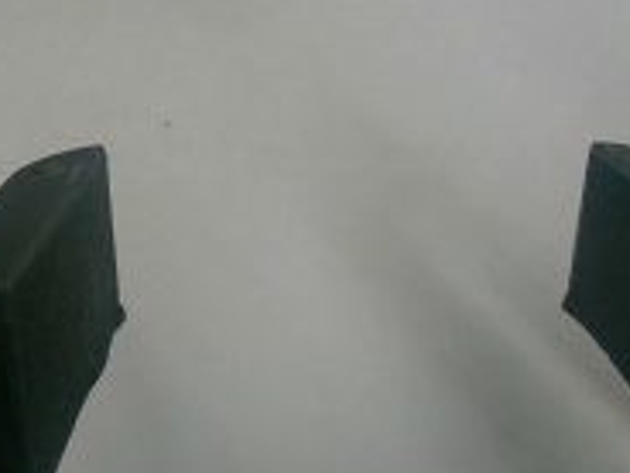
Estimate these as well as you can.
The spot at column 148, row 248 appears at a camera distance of 6.9 inches.
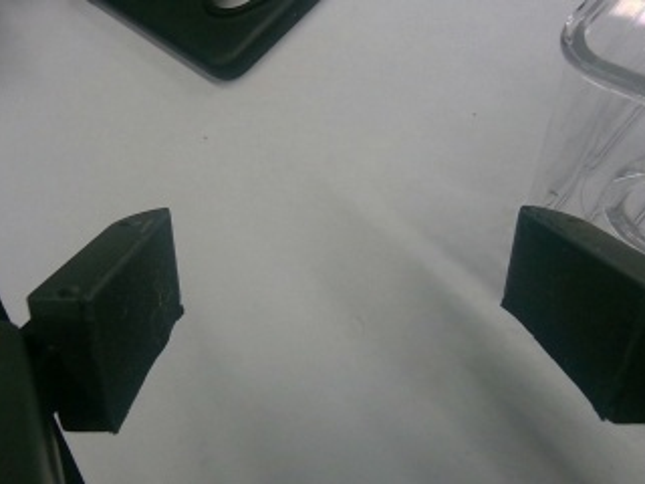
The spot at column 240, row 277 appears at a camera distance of 6.3 inches.
